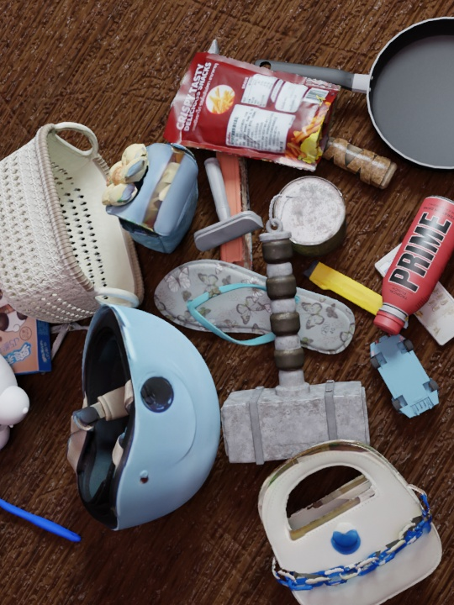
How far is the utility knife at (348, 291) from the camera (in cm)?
100.5
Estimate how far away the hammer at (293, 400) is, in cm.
94.2
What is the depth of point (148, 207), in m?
0.912
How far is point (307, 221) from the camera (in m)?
0.961
